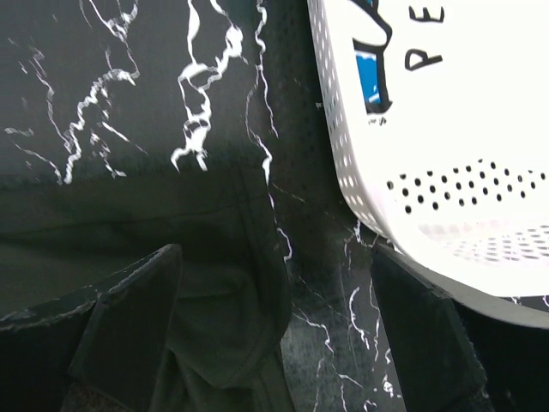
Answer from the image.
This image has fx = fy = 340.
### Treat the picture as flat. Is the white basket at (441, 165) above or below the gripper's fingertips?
The white basket at (441, 165) appears above the gripper's fingertips in the picture.

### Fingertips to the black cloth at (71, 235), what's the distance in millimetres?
It measures 122 millimetres.

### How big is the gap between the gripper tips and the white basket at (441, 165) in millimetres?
Estimated at 152 millimetres.

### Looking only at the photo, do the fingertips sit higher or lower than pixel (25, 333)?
In the photo, the fingertips appear higher than pixel (25, 333).

